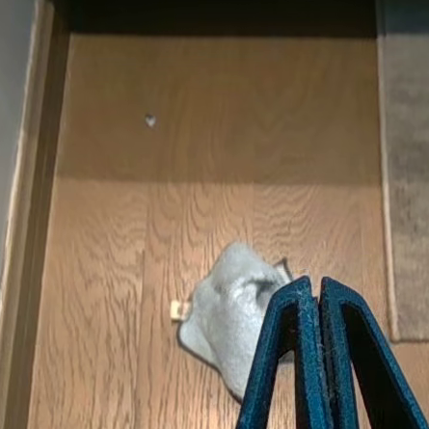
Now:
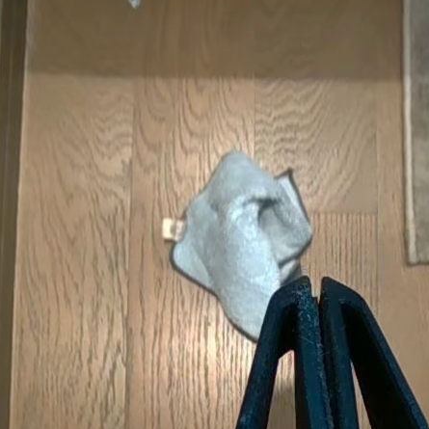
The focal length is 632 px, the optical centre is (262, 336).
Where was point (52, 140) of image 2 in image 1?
[74, 234]
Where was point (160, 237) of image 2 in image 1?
[168, 318]
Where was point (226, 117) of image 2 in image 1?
[228, 215]
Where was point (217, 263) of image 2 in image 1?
[219, 338]
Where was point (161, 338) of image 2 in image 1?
[166, 409]
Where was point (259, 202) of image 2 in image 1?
[258, 284]
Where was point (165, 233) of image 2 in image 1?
[172, 314]
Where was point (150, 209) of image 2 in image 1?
[160, 293]
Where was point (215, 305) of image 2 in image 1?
[217, 378]
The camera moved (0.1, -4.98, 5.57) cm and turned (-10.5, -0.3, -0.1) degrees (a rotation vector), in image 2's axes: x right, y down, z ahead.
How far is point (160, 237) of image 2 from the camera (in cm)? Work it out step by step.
In image 1: (168, 318)
Lens distortion: small
With the camera's turn undone = (168, 318) rotated by (10.5, 0.3, 0.1) degrees = (169, 200)
Parallax in y = 200 - 237 = -37 px
Pixels from centre = 200 - 336 = -136 px
Depth = (focal length × move down - pixels from centre × move ahead) / parallax = (632 × (-4.98) - (-136) × 5.57) / (-37) = (-3147.36 - (-757.52)) / (-37) = -2389.84 / (-37) = 64.6 cm
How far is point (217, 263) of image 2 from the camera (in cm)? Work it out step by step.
In image 1: (219, 338)
Lens distortion: small
With the camera's turn undone = (219, 338) rotated by (10.5, 0.3, 0.1) degrees = (222, 221)
Parallax in y = 221 - 263 = -42 px
Pixels from centre = 221 - 336 = -115 px
Depth = (focal length × move down - pixels from centre × move ahead) / parallax = (632 × (-4.98) - (-115) × 5.57) / (-42) = (-3147.36 - (-640.55)) / (-42) = -2506.81 / (-42) = 59.7 cm
